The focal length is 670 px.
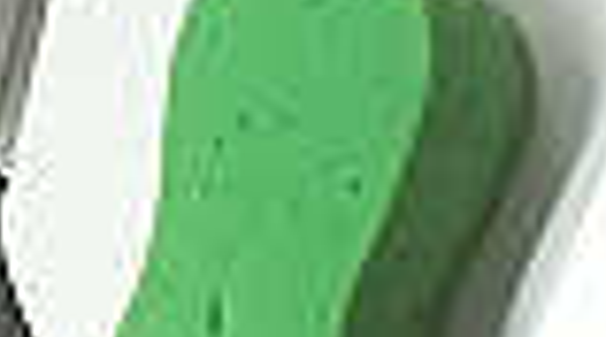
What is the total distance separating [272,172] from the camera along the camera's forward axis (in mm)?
228

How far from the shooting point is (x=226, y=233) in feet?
0.78

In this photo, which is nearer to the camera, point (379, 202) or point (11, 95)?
point (379, 202)

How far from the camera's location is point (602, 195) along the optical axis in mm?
204

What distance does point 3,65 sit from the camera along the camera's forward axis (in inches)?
22.02

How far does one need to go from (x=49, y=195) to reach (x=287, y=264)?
0.26 m

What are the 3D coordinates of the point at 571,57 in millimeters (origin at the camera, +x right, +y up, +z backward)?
(83, 35, -214)

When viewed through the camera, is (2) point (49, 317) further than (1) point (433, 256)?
Yes

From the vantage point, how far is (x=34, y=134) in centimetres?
44.2

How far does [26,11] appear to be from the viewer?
55.9 centimetres

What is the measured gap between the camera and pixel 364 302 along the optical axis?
0.675 ft

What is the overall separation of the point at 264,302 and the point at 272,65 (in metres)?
0.08

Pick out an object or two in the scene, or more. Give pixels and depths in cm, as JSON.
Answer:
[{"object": "sponge", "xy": [295, 210], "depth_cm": 21.9}]

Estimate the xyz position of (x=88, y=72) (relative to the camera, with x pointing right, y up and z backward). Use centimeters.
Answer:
(-13.5, 6.0, -40.7)

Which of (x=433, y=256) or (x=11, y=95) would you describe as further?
(x=11, y=95)

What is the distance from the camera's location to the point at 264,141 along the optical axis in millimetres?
232

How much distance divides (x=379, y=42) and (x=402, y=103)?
0.02m
